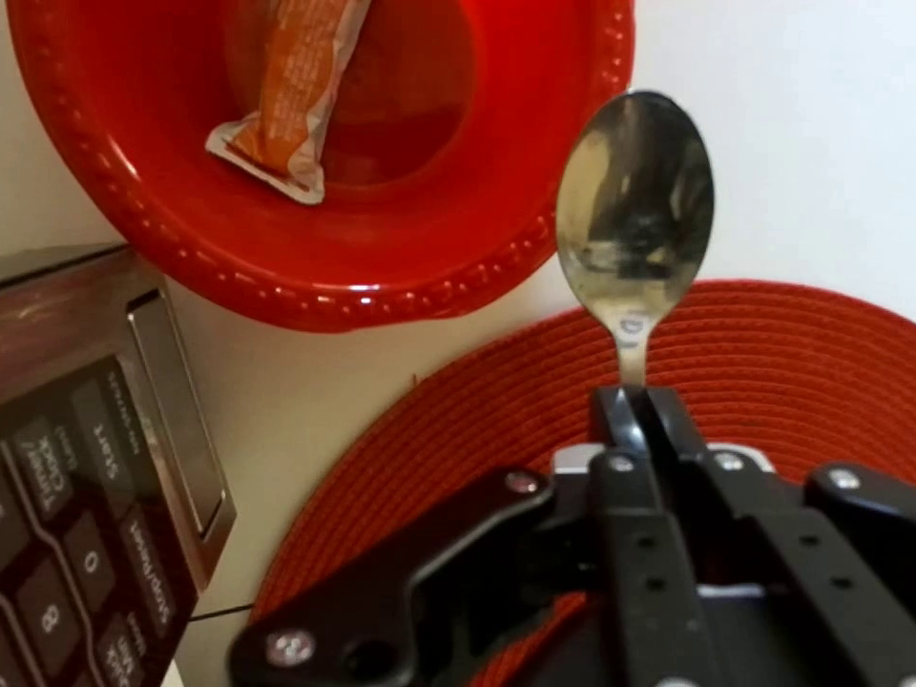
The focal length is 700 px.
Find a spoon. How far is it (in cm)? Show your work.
Position in the image: (635, 204)
Edge pixels: (600, 322), (671, 98)
Size in the image = sqrt((671 - 600)^2 + (322 - 98)^2) = 235 px
Actual size ≈ 5.4 cm
Depth = focal length * actual size / size in the image = 700 * 5.4 / 235 = 16.1 cm
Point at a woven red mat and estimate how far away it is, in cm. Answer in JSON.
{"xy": [852, 411], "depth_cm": 27.8}
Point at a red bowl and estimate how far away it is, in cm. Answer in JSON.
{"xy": [432, 219], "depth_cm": 21.6}
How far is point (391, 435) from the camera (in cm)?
24.7
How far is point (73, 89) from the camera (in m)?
0.16
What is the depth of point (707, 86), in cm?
23.8
